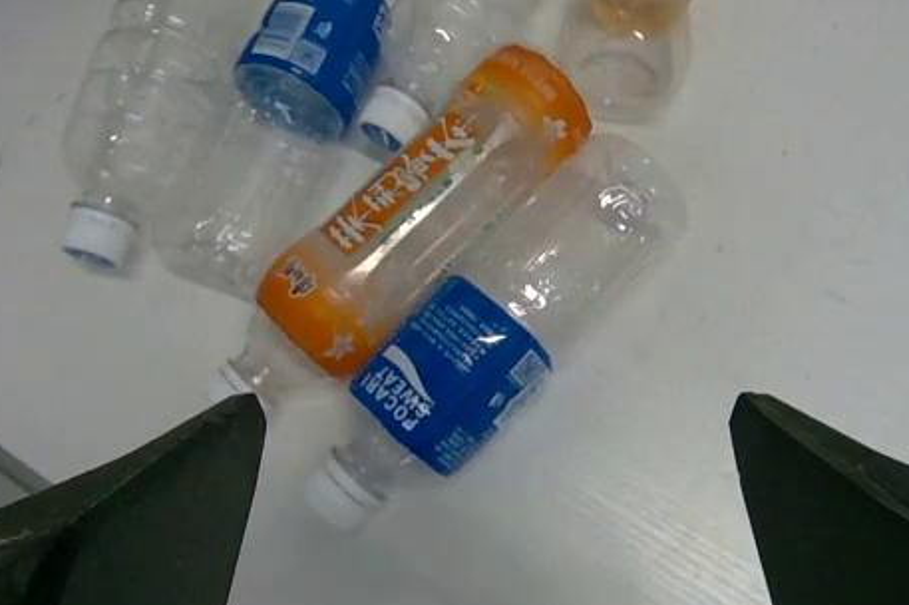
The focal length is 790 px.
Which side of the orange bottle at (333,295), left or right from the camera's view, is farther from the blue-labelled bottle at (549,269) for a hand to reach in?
left
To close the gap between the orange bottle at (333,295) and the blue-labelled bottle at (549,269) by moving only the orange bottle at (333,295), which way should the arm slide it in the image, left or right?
right
